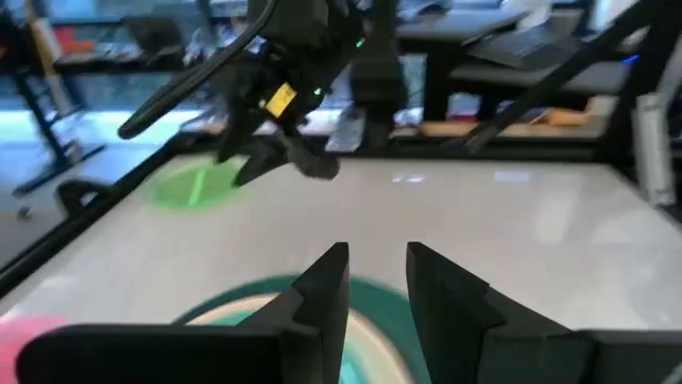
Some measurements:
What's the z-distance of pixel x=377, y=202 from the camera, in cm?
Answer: 45.8cm
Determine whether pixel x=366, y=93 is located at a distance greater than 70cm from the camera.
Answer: nope
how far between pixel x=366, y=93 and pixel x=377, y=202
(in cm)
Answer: 17.6cm
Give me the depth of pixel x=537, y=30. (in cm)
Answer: 100.5cm
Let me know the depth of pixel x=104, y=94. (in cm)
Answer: 318.8cm
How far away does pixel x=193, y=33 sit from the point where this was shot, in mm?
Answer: 2032mm
